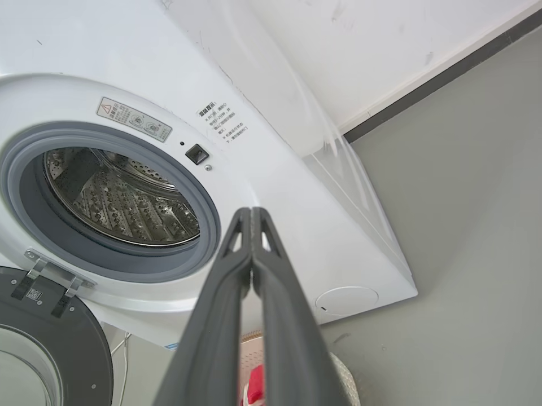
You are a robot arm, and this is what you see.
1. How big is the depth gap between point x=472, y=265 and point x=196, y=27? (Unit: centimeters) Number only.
26.7
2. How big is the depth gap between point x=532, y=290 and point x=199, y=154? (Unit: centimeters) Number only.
10.9
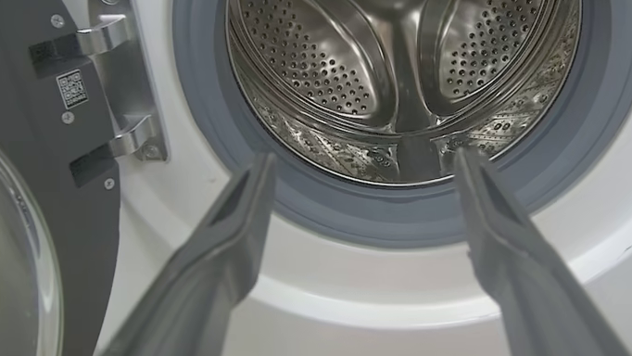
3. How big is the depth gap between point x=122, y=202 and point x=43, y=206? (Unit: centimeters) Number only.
10.7
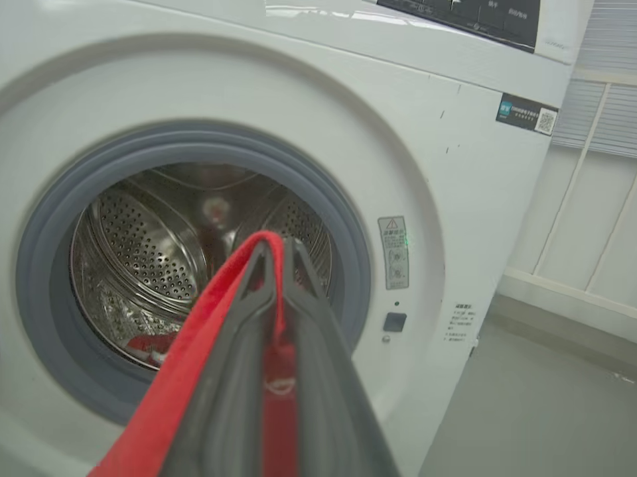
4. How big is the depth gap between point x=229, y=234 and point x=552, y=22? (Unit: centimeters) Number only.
40.2
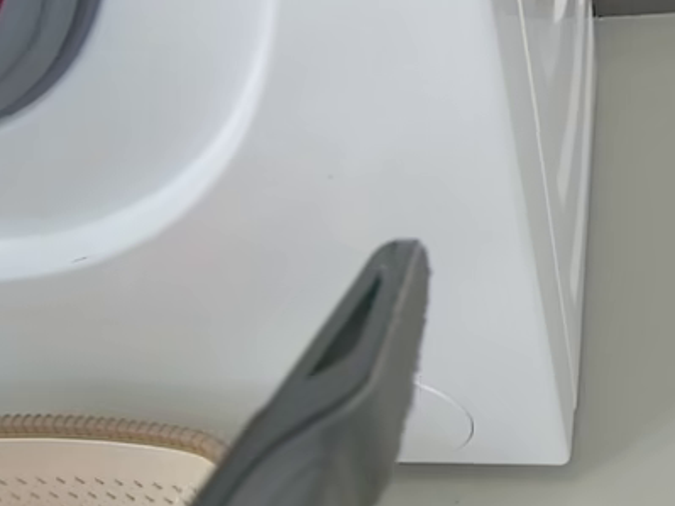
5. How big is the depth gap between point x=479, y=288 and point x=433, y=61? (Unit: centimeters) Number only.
10.0
